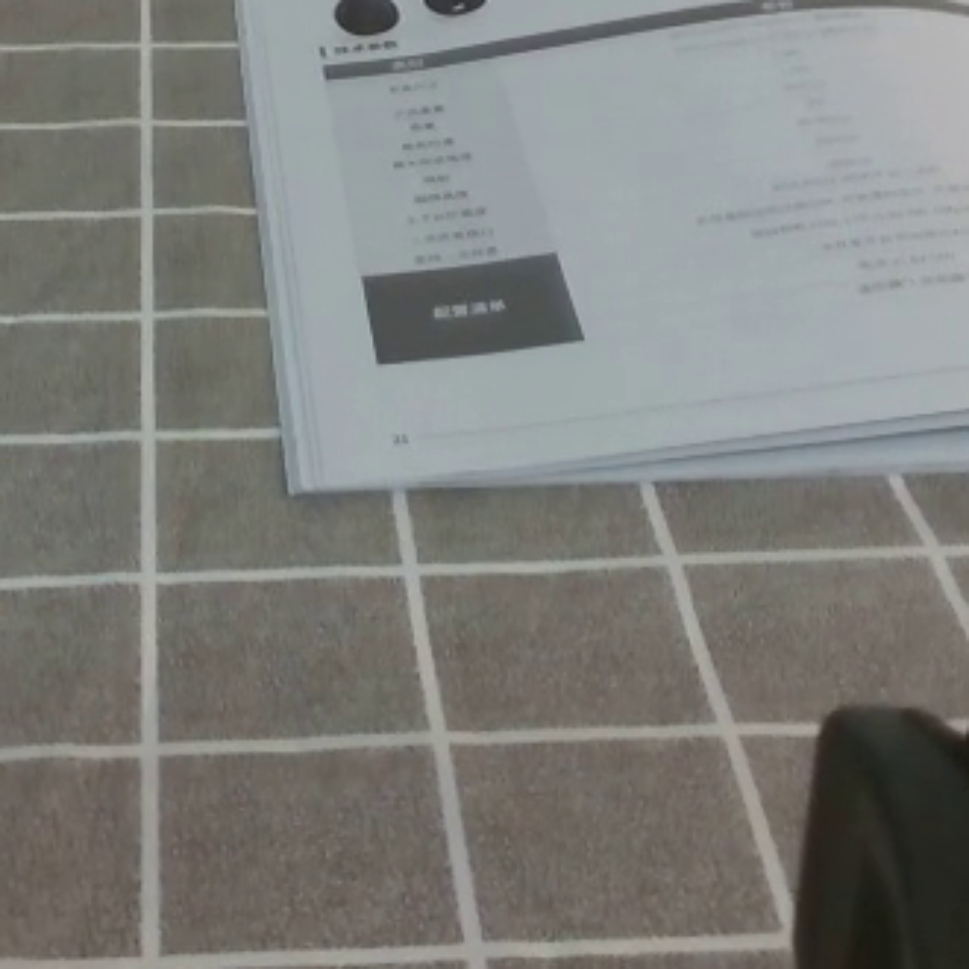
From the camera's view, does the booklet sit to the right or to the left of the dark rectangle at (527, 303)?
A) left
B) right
B) right
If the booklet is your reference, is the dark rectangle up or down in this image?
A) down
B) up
A) down
